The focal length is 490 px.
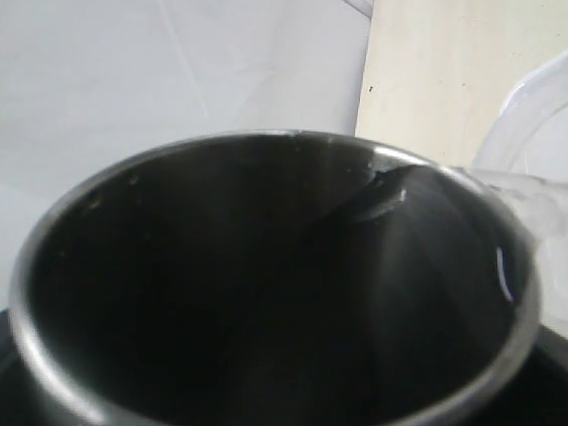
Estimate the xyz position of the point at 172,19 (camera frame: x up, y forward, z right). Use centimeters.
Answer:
(20.5, 52.2, -11.9)

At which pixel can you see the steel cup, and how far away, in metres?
(272,302), 0.144 metres

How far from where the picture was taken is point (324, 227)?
0.135m

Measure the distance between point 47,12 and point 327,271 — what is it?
1.413ft

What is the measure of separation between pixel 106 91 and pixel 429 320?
416 millimetres

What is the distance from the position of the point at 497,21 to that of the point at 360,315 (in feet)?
1.318

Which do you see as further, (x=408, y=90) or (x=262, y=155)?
(x=408, y=90)

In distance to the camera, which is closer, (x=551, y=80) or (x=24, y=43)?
(x=551, y=80)

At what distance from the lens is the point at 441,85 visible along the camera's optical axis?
479 mm

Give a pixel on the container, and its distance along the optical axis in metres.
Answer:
[554, 91], 0.348 metres

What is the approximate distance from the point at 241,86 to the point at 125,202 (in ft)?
1.490

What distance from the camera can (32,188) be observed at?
40.2 cm

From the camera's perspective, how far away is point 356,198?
0.127 m

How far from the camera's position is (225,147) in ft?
0.404

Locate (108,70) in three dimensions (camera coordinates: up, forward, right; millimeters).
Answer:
(134, 464, -165)

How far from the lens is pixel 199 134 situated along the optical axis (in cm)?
49.3

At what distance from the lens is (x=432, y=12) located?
0.550 metres

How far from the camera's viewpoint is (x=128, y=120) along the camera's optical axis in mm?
459

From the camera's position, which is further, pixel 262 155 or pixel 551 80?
pixel 551 80
